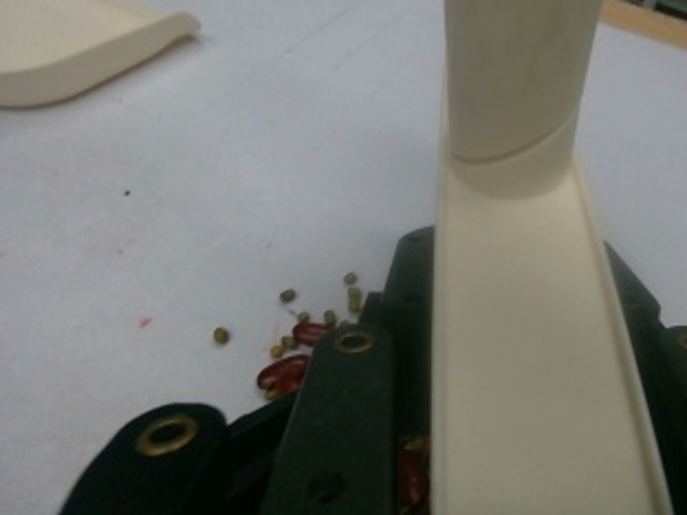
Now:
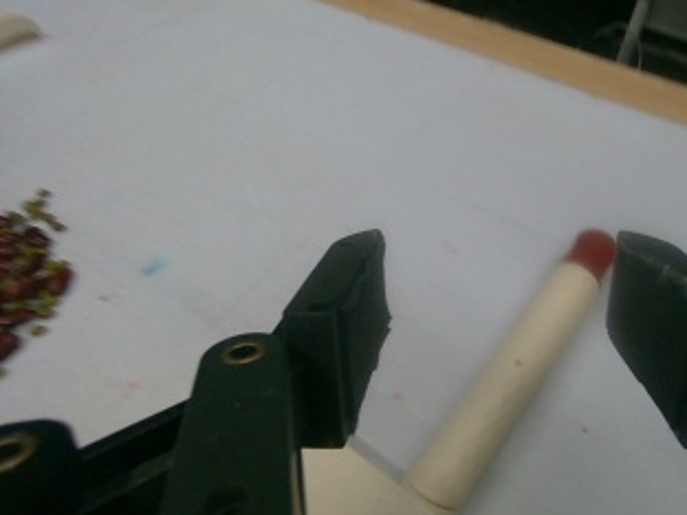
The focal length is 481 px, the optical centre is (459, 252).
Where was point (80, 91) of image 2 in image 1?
[293, 116]
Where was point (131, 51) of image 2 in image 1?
[319, 57]
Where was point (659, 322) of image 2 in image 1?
on the gripper
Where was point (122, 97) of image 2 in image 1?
[352, 124]
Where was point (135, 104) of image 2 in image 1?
[374, 134]
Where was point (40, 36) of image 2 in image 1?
[197, 38]
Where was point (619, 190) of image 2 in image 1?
out of view
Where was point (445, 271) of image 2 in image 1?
out of view
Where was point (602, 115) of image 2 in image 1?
out of view
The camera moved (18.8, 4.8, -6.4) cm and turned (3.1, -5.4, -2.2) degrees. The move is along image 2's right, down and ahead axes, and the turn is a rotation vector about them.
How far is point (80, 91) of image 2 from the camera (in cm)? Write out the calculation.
Match in image 1: (293, 116)
Lens distortion: small
With the camera's turn undone = (293, 116) rotated by (-3.1, 5.4, 2.2) degrees = (349, 142)
Shift in x = 349 - 80 = 269 px
Pixels from centre = 349 - 459 = -110 px
Depth = (focal length * move right - pixels from centre * move ahead) / shift = (481 * 18.8 - (-110) * (-6.4)) / 269 = (9042.8 - 704) / 269 = 8338.8 / 269 = 31.0 cm
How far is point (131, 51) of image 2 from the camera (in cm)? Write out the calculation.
Match in image 1: (319, 57)
Lens distortion: small
With the camera's turn undone = (319, 57) rotated by (-3.1, 5.4, 2.2) degrees = (376, 86)
Shift in x = 376 - 131 = 245 px
Pixels from centre = 376 - 459 = -83 px
Depth = (focal length * move right - pixels from centre * move ahead) / shift = (481 * 18.8 - (-83) * (-6.4)) / 245 = (9042.8 - 531.2) / 245 = 8511.6 / 245 = 34.7 cm
